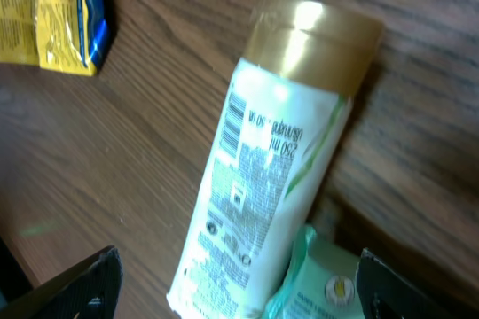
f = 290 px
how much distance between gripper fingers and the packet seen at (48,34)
I estimate 9.4 inches.
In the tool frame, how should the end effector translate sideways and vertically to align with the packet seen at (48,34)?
Move 6.0 inches to the left and 2.6 inches up.
